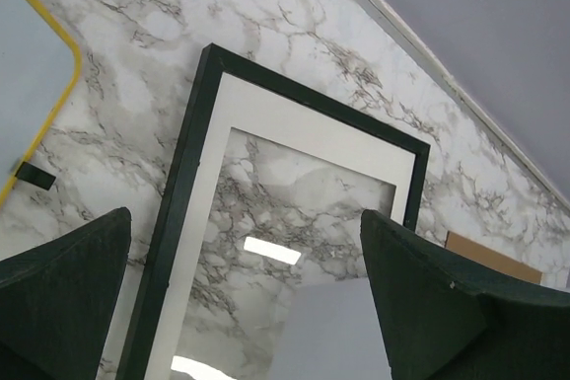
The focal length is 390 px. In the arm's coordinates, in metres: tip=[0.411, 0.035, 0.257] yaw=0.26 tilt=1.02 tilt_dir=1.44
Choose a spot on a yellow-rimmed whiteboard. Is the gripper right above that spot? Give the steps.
Yellow-rimmed whiteboard: at (10, 58)
Where the gripper would land: (117, 198)
Offset right in the image ≈ -0.083 m
Offset up in the image ≈ 0.095 m
Image right, in the arm's axes = (cos(yaw), sin(yaw)) = (cos(0.26), sin(0.26)) = (0.966, 0.257)
Image up, in the arm's axes = (-sin(yaw), cos(yaw)) = (-0.257, 0.966)
Move = offset right × image right + offset up × image up = -0.083 × (0.966, 0.257) + 0.095 × (-0.257, 0.966) = (-0.105, 0.070) m
New position = tip + move = (0.411, 0.035) + (-0.105, 0.070) = (0.306, 0.105) m
Length of the move = √((-0.105)² + 0.070²) = 0.126 m
Lined up (within 0.02 m)? 0.126 ≥ 0.02, so no
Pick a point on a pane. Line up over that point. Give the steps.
Pane: at (286, 198)
Where the gripper would land: (117, 198)
Offset right in the image ≈ 0.186 m
Offset up in the image ≈ -0.004 m
Image right, in the arm's axes = (cos(yaw), sin(yaw)) = (cos(0.26), sin(0.26)) = (0.966, 0.257)
Image up, in the arm's axes = (-sin(yaw), cos(yaw)) = (-0.257, 0.966)
Move = offset right × image right + offset up × image up = 0.186 × (0.966, 0.257) + (-0.004) × (-0.257, 0.966) = (0.181, 0.044) m
New position = tip + move = (0.411, 0.035) + (0.181, 0.044) = (0.592, 0.079) m
Length of the move = √(0.181² + 0.044²) = 0.186 m
Lined up to begin with (within 0.02 m)? 0.186 ≥ 0.02, so no
